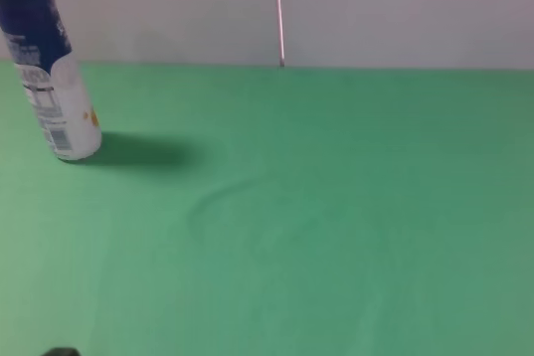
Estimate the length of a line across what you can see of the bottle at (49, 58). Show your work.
True size ≈ 4.8 cm
Opposite edges: (19, 71), (71, 50)
Size in pixels = √((71 − 19)² + (71 − 50)²) = 56 px
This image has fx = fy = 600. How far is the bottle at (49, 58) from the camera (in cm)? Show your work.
Distance = focal length × true size ÷ size in pixels = 600 × 4.8 ÷ 56 = 51.4 cm
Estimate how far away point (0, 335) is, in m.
0.438
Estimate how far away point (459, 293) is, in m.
0.448
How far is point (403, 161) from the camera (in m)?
0.571
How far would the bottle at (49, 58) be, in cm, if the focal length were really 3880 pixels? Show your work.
Distance = focal length × true size ÷ size in pixels = 3880 × 4.8 ÷ 56 = 332.6 cm
